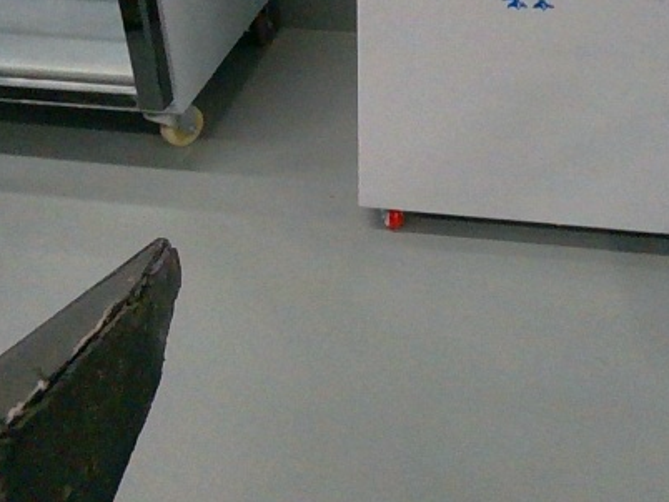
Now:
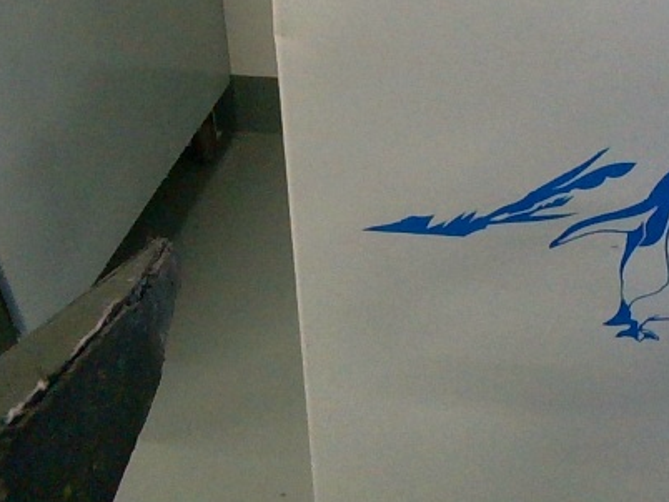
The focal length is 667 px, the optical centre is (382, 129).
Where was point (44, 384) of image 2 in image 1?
on the gripper
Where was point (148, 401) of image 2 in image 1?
on the gripper
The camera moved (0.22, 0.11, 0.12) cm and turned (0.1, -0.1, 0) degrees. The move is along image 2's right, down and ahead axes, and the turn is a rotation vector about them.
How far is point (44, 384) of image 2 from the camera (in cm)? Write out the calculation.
In image 1: it moves with the camera, so can't triangulate
Depth ≈ 6.8 cm
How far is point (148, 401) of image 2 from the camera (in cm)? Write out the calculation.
In image 1: it moves with the camera, so can't triangulate
Depth ≈ 9.1 cm
